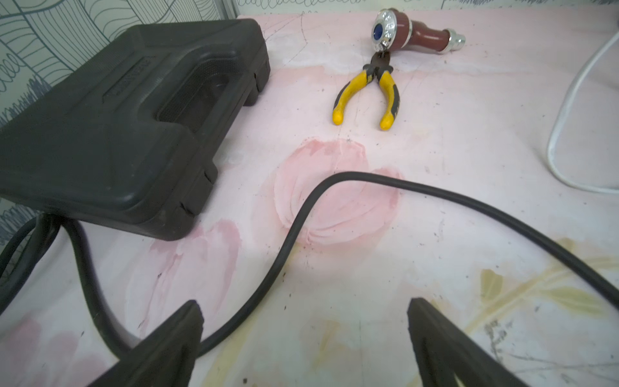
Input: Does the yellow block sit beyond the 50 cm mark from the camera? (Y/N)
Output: No yellow block in view, so I can't say.
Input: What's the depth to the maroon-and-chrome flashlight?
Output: 26 cm
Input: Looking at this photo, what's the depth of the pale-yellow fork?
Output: I don't see the pale-yellow fork anywhere in the frame.
